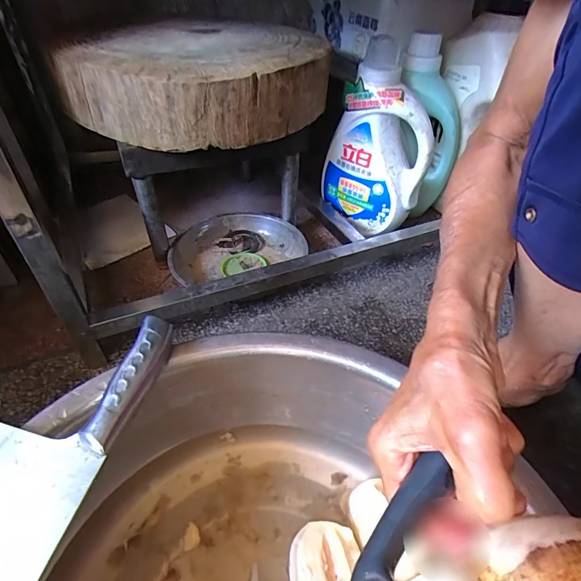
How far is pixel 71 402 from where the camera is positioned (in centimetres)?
30.9

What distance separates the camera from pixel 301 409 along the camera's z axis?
390 millimetres

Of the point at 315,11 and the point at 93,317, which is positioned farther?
the point at 315,11

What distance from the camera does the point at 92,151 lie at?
75.8 centimetres

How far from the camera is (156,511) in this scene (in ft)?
1.139

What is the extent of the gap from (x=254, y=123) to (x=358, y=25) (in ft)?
1.296

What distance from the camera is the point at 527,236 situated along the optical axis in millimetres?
250

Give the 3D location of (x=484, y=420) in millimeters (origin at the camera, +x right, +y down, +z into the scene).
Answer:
(92, 62, 179)

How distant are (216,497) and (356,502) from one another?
13.2 centimetres

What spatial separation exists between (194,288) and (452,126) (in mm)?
529

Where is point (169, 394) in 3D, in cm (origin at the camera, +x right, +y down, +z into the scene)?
(-11.3, 9.7, 35.4)

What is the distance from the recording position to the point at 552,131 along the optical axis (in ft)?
0.688

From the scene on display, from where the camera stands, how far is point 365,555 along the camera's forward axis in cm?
18.8

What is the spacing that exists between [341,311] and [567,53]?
404 millimetres

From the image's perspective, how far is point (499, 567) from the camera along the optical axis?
16.1 centimetres

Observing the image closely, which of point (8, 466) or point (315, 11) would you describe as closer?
point (8, 466)

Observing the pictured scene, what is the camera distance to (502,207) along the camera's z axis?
0.284 m

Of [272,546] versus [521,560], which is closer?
[521,560]

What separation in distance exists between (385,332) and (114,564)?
15.59 inches

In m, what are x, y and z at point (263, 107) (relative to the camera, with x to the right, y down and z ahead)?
(-0.033, -0.222, 0.460)

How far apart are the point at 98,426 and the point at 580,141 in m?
0.346

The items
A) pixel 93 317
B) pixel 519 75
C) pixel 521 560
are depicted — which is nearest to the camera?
pixel 521 560

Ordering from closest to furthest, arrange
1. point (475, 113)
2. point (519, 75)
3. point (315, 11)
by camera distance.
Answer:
point (519, 75)
point (475, 113)
point (315, 11)
